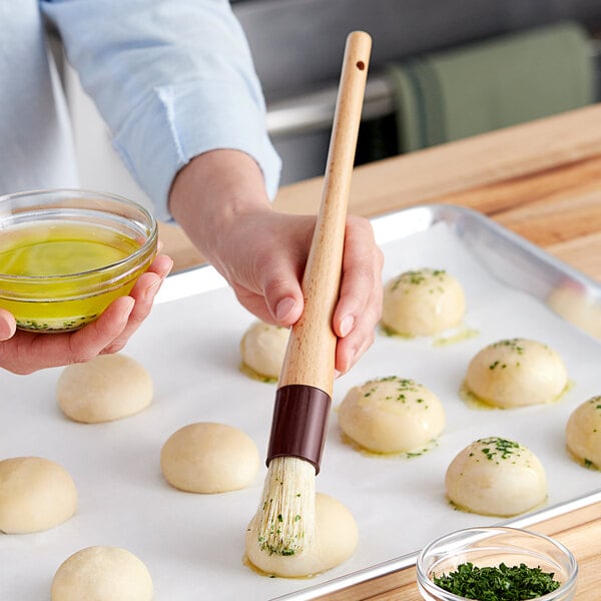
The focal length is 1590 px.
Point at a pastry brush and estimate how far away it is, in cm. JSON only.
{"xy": [312, 336], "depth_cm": 73.7}
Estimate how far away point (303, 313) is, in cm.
74.8
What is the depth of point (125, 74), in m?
0.93
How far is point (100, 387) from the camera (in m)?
0.87
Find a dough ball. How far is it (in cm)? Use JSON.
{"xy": [322, 549], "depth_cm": 73.6}
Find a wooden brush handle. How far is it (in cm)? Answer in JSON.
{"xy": [330, 232], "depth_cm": 76.8}
